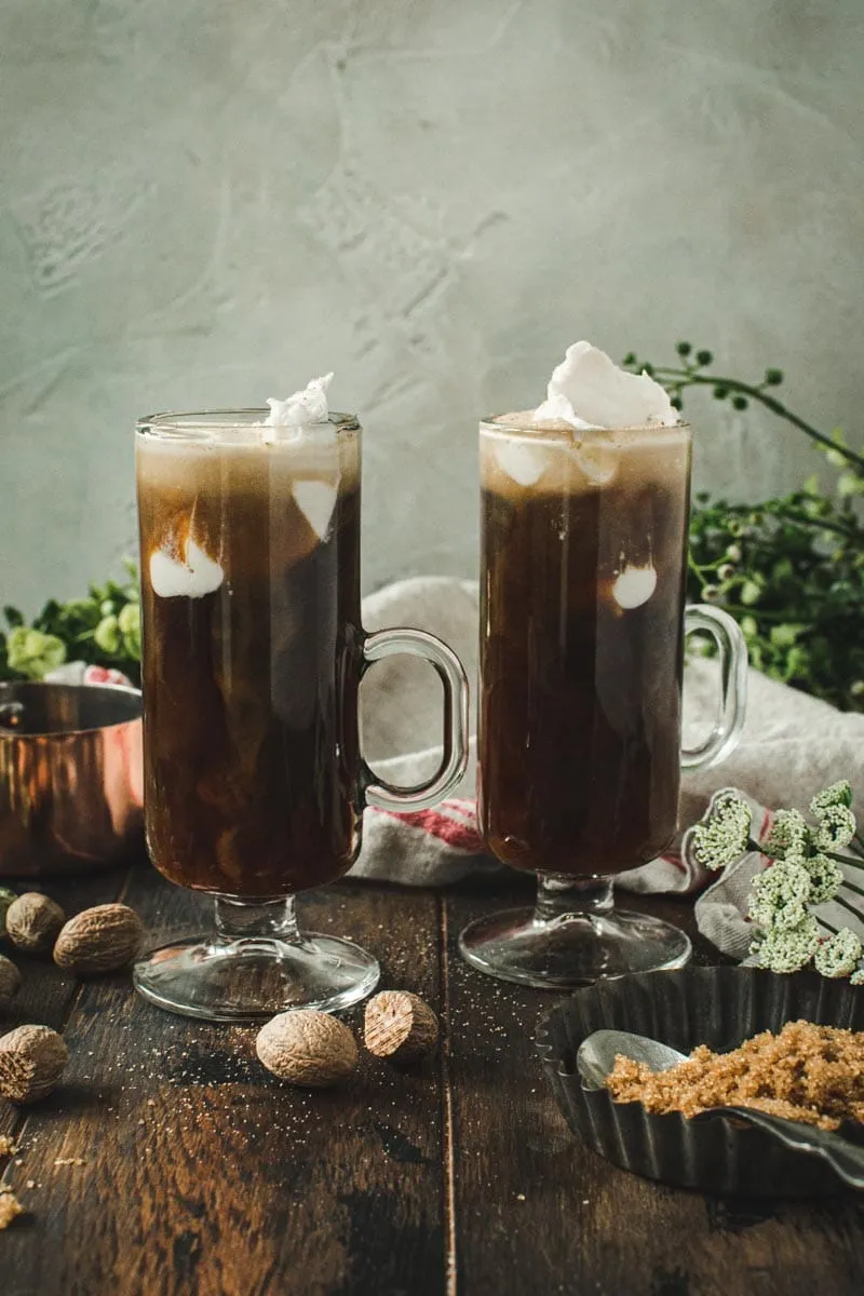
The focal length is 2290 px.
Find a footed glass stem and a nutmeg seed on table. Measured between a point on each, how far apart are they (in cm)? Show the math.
Footed glass stem: at (254, 968), depth ≈ 62.9 cm
Nutmeg seed on table: at (307, 1049), depth ≈ 56.3 cm
Difference in the image plane ≈ 2.1 cm
Depth difference = 62.9 - 56.3 = 6.6 cm
Straight-line distance = √(difference in the image plane² + depth difference²) = √(2.1² + 6.6²) = 6.9 cm
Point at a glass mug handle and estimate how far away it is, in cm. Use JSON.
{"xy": [450, 719], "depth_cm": 63.4}
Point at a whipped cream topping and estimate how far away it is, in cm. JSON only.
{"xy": [603, 394], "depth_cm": 60.8}
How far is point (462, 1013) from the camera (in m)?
0.611
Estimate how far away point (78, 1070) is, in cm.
57.6
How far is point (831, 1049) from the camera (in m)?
0.548
